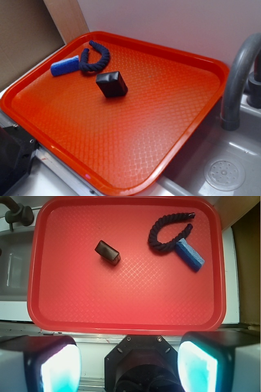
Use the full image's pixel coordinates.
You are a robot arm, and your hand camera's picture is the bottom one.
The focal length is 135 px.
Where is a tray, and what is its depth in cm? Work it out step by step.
Position in the image: (122, 322)
Opposite edges: (30, 265), (223, 265)
Span in pixels = 223 - 30 = 193 px
True span ~ 41.0 cm
Depth = focal length * true span / span in pixels = 135 * 41.0 / 193 = 28.7 cm
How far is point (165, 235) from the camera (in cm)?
28.5
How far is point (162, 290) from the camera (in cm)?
27.7
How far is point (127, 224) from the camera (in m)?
0.289
